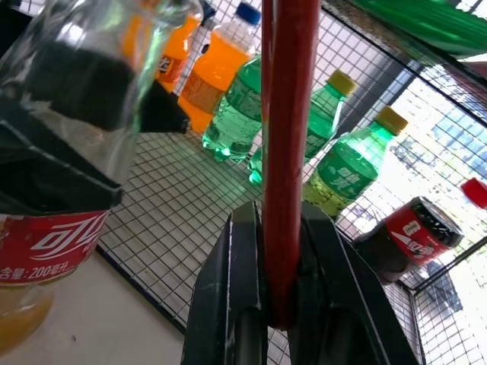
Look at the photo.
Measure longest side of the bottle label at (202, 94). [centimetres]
4.8 cm.

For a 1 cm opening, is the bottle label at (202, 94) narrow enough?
No.

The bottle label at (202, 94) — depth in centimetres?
37.3 cm.

